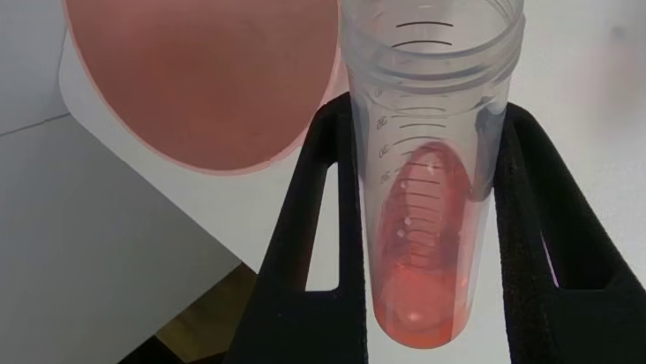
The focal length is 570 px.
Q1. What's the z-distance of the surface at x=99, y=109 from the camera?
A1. around 405 mm

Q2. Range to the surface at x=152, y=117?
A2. around 286 mm

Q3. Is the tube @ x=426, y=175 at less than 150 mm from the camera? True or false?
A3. true

